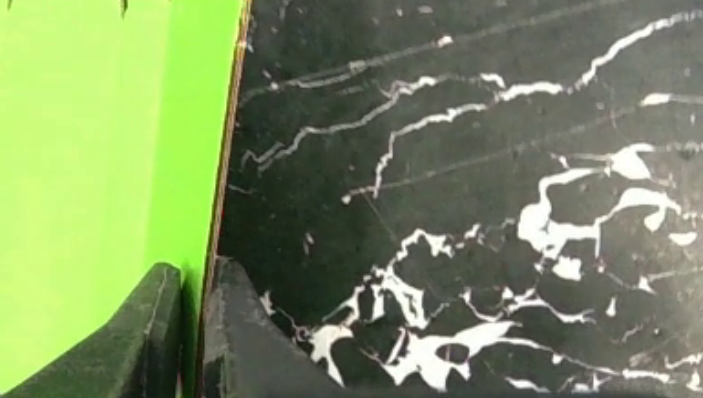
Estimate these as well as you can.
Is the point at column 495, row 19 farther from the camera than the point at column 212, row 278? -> yes
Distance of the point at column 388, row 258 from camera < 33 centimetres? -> yes
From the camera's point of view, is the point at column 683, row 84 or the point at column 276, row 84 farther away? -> the point at column 276, row 84
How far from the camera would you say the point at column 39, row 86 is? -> 25.5 centimetres
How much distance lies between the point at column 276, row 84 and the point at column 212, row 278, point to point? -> 15.2 centimetres
